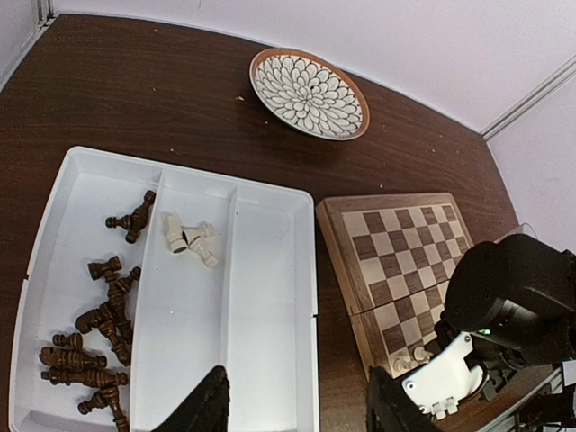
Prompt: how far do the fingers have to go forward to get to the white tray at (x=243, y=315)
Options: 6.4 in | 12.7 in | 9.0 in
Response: 6.4 in

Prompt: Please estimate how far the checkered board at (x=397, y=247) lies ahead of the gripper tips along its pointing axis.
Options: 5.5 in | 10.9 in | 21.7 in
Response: 10.9 in

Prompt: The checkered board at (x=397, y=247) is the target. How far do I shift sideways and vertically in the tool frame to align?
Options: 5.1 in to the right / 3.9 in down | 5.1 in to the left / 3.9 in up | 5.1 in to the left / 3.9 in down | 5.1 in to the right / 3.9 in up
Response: 5.1 in to the right / 3.9 in down

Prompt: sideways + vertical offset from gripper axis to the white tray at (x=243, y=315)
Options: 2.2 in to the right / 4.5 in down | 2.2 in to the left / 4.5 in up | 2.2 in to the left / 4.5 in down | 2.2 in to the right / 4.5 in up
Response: 2.2 in to the left / 4.5 in down

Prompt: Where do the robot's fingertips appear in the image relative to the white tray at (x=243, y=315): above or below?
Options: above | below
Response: below

